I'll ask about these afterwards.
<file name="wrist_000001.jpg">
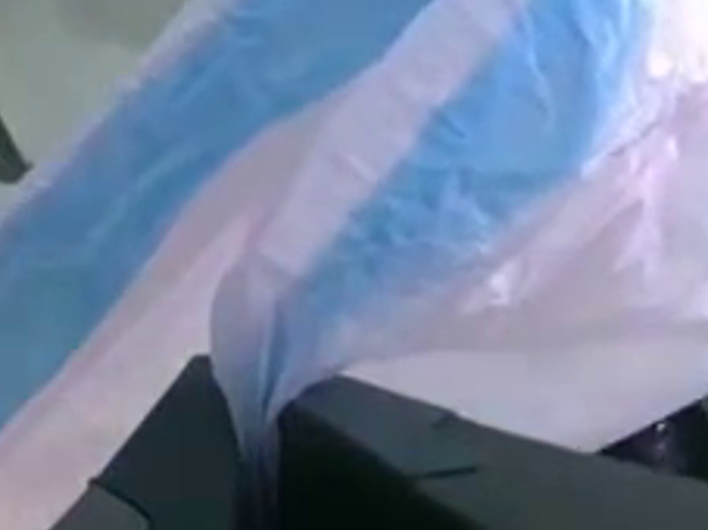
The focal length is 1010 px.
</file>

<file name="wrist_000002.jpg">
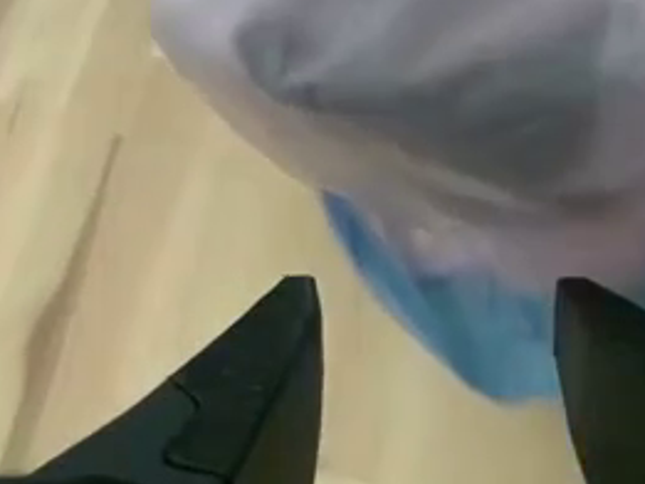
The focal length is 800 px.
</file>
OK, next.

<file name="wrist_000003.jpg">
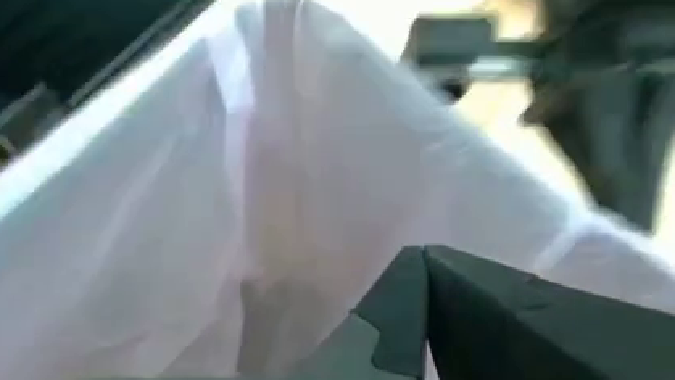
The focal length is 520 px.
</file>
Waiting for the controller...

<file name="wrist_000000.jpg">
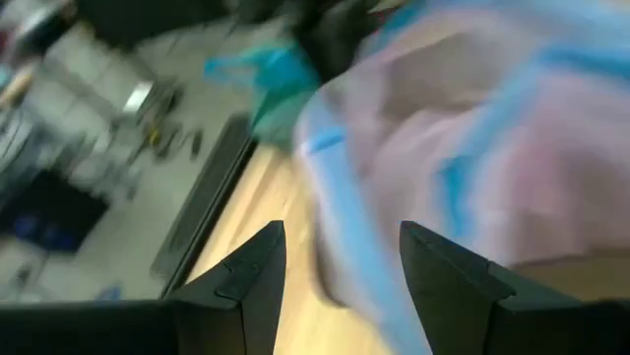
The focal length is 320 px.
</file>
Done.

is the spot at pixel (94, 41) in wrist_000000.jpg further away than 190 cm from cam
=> yes
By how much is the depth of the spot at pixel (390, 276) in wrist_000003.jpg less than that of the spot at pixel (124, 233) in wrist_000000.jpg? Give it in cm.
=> 198.7 cm
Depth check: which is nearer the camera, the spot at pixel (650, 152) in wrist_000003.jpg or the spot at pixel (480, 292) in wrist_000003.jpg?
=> the spot at pixel (480, 292) in wrist_000003.jpg
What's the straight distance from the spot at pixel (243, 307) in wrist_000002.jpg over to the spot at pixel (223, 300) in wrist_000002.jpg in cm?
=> ~1.1 cm
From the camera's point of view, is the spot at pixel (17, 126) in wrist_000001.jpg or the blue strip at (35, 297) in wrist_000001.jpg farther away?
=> the spot at pixel (17, 126) in wrist_000001.jpg
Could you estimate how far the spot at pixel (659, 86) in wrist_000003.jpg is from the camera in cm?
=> ~19.7 cm
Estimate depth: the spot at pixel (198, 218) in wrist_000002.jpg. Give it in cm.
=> ~37.9 cm
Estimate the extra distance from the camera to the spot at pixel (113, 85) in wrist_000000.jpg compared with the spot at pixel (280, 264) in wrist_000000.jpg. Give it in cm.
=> ~282.7 cm
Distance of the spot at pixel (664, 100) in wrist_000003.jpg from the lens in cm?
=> ~19.7 cm
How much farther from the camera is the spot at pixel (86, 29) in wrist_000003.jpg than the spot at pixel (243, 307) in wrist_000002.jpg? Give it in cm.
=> 15.9 cm
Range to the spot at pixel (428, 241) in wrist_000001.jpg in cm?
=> ~11.1 cm
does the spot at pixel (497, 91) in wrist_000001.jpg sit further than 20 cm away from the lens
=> no
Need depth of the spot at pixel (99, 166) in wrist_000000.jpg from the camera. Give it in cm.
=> ~250.5 cm
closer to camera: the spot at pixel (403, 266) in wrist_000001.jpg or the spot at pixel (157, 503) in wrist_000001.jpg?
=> the spot at pixel (157, 503) in wrist_000001.jpg
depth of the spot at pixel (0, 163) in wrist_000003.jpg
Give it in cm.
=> ~31.5 cm
